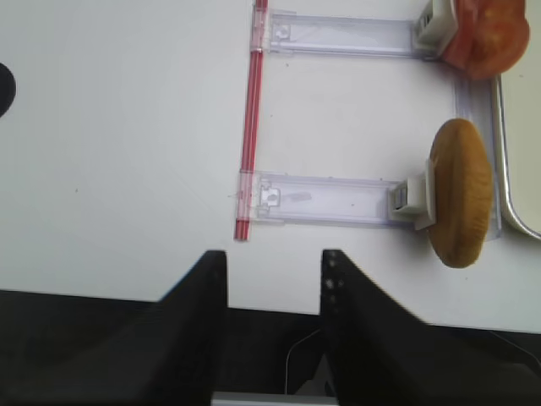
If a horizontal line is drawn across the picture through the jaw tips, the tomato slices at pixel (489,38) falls above it.
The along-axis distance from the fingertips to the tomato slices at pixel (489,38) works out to 0.211 m.
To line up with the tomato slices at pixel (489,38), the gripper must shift right.
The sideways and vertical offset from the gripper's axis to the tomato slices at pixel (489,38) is 0.156 m right and 0.058 m up.
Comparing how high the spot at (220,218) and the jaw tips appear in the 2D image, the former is higher.
